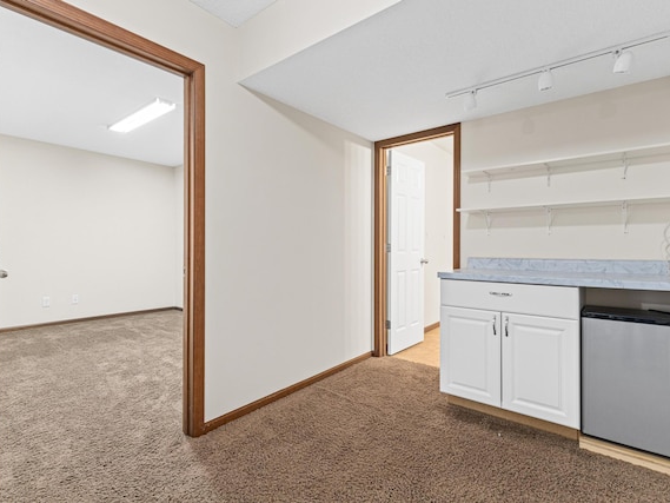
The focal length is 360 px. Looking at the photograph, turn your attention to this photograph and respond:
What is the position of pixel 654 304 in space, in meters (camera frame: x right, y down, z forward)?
(1.91, 0.32, 2.17)

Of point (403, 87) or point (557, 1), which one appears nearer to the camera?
point (557, 1)

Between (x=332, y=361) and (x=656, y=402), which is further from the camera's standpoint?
(x=332, y=361)

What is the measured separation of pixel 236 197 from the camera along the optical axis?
7.41 feet

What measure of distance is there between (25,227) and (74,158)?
1099 millimetres

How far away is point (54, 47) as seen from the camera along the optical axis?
7.72 feet

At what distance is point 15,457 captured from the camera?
1.79 m

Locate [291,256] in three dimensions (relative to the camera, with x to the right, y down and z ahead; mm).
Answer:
(-325, 35, 2673)

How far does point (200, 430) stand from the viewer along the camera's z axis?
202 cm

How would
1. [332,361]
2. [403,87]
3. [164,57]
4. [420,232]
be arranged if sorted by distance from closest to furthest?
1. [164,57]
2. [403,87]
3. [332,361]
4. [420,232]

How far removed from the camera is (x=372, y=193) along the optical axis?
3.51 m

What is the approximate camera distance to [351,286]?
3.27 metres

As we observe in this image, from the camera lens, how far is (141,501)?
1.50 m

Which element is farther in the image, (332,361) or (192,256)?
(332,361)

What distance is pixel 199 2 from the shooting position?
2.02m

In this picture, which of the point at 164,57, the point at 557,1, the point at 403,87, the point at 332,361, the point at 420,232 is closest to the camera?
the point at 557,1

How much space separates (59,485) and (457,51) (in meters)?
2.83

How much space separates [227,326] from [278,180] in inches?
41.6

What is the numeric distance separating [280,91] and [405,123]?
1.11 meters

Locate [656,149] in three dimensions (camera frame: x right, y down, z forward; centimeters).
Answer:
(192, -61, 216)

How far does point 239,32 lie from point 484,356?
2521 millimetres

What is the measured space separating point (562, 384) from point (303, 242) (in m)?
1.87

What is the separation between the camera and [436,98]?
249 cm
